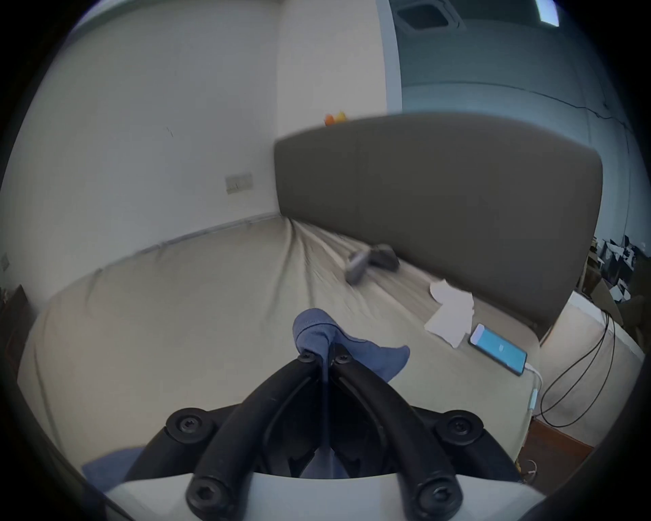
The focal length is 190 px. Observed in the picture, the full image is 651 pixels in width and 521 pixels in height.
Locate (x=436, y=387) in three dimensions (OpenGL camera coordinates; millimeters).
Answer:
(189, -216, -250)

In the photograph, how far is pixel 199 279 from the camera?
55.5 cm

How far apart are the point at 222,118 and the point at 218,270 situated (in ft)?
2.964

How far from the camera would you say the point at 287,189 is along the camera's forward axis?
1.060m

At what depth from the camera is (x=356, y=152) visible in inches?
23.52

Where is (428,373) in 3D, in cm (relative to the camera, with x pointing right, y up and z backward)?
(18.3, -20.1, -27.7)

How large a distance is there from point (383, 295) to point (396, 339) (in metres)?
0.143

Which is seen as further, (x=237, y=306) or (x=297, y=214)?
(x=297, y=214)

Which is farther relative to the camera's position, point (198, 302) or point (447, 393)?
point (198, 302)

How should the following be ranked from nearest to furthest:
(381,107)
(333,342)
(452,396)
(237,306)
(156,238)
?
(333,342), (452,396), (237,306), (381,107), (156,238)

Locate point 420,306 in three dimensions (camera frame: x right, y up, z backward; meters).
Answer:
(0.234, -0.111, -0.434)

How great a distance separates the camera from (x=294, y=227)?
95.4 cm

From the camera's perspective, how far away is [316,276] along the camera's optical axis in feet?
1.853

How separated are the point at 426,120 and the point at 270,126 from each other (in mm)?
1000

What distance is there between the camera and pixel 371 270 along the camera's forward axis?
0.589 meters

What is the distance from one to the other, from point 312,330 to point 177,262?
83.3 centimetres

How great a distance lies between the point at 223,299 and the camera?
1.544 ft

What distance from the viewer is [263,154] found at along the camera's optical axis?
105.7 centimetres

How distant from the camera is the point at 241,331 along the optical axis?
37.8 centimetres

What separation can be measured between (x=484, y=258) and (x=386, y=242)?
0.326 m

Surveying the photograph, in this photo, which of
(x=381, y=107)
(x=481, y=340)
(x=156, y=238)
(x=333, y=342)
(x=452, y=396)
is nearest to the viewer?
(x=333, y=342)

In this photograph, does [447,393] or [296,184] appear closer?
[447,393]

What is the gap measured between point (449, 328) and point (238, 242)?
33.36 inches
